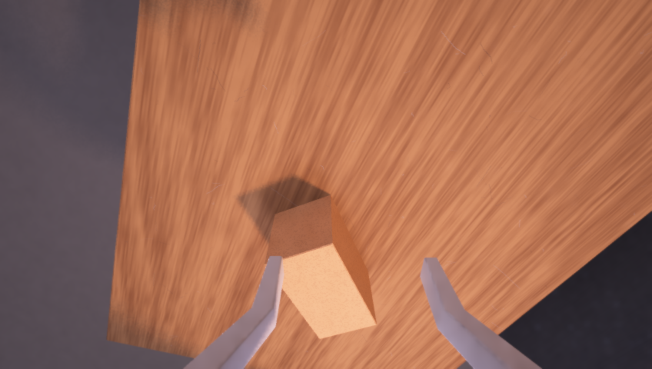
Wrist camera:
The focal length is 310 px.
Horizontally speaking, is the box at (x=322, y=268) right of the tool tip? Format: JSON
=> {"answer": false}
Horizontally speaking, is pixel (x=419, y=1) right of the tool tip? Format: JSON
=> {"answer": true}
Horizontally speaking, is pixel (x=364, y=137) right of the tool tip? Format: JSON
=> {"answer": true}
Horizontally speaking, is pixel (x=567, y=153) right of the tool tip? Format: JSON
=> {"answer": true}
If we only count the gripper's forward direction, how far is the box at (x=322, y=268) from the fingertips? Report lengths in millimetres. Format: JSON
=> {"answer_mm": 105}
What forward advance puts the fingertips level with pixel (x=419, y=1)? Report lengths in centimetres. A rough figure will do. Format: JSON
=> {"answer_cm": 17}
